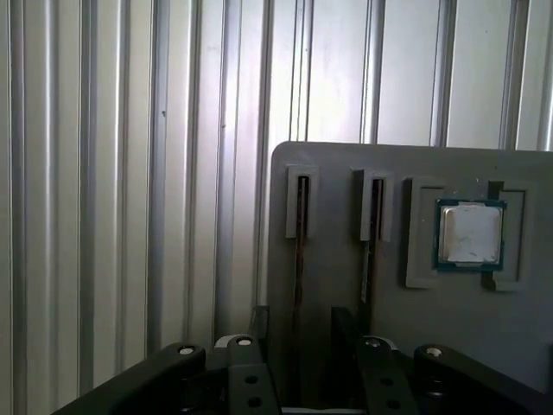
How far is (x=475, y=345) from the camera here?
0.190 m

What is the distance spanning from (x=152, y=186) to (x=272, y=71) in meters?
0.094

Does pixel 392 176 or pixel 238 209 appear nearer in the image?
pixel 392 176

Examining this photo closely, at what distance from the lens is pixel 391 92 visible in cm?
18.9

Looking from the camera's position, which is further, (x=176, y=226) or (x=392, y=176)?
(x=176, y=226)

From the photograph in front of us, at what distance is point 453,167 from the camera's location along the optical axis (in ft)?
0.599

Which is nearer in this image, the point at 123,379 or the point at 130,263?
the point at 123,379

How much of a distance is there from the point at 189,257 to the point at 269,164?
0.229 feet

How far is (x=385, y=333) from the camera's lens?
189 millimetres

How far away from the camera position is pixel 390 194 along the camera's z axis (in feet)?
0.537

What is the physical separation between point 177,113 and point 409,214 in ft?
0.453

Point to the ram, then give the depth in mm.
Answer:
(297,252), 185 mm

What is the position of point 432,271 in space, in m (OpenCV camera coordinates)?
(0.082, 0.031, 0.179)

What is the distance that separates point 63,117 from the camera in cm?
19.2

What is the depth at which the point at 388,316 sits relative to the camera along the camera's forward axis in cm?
18.9

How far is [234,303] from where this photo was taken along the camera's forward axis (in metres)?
0.198

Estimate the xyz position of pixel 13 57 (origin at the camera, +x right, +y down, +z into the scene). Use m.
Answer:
(-0.149, -0.087, 0.190)

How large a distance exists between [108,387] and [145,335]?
0.124m

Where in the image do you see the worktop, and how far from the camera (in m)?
(130,172), 0.194 m
